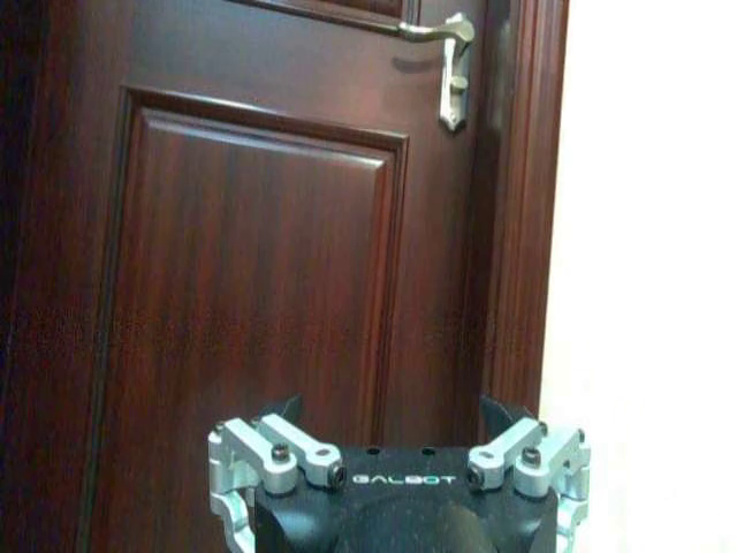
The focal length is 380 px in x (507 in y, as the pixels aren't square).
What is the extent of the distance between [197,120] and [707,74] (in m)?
0.78

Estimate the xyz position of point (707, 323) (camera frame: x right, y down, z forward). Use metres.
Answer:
(0.492, 0.050, 0.552)

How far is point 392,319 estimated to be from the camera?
1.991ft

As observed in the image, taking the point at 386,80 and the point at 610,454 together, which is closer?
the point at 610,454

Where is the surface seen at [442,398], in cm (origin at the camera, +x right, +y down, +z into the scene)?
(11.1, 14.7, 61.1)

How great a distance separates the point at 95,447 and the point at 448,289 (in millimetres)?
576

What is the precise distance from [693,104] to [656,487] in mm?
429

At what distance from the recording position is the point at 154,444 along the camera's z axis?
569 mm

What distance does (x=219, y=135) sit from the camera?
0.59 meters

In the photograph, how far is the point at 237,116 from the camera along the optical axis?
1.934 ft

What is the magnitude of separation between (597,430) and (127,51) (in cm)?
81.9

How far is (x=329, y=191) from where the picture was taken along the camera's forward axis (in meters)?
0.60

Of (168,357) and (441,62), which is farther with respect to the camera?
(441,62)

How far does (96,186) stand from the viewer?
564 mm

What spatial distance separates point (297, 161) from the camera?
599mm

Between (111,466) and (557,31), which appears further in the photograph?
(111,466)

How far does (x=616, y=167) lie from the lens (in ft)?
1.79

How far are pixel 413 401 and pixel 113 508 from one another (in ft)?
1.56

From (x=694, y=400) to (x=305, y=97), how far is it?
26.84 inches

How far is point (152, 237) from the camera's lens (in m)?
0.57

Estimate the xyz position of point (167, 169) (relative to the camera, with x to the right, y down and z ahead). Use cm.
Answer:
(-32.3, -12.6, 57.7)
